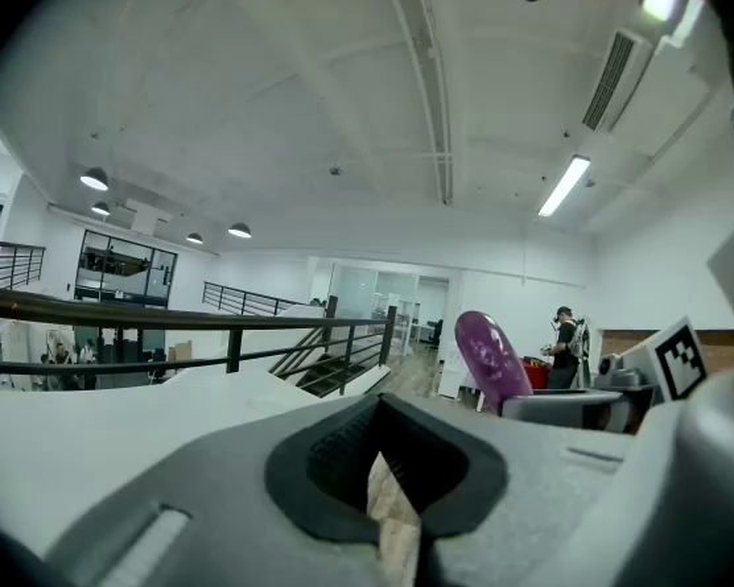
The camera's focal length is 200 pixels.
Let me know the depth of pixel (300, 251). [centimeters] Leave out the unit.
475.3
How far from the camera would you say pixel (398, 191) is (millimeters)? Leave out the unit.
3879
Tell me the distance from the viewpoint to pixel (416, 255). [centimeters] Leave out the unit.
379.2
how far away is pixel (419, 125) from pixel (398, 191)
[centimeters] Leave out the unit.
168.0
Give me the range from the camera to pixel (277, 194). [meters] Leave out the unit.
4.324
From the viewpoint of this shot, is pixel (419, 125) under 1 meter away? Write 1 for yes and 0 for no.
0
